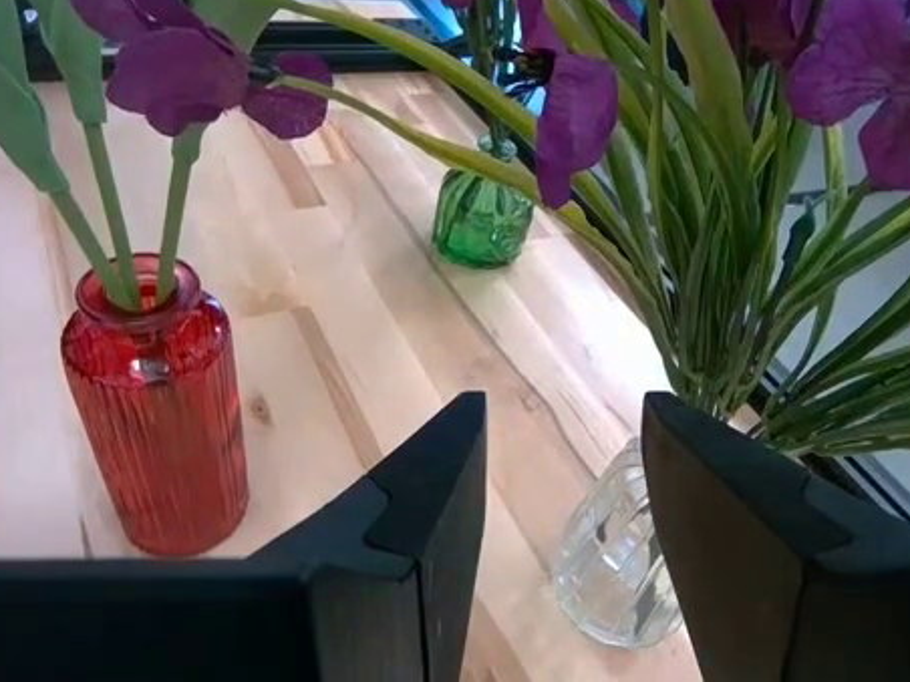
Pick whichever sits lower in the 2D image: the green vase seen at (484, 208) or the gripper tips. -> the gripper tips
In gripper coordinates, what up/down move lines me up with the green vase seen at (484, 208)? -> down by 32 mm
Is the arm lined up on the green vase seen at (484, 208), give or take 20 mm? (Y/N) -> N
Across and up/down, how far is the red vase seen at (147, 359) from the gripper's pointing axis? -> left by 132 mm and down by 33 mm
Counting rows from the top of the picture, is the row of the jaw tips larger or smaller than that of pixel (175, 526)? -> smaller
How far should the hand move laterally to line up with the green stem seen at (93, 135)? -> left by 132 mm
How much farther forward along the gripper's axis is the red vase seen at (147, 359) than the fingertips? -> 98 mm
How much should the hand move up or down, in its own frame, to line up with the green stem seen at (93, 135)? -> up by 38 mm
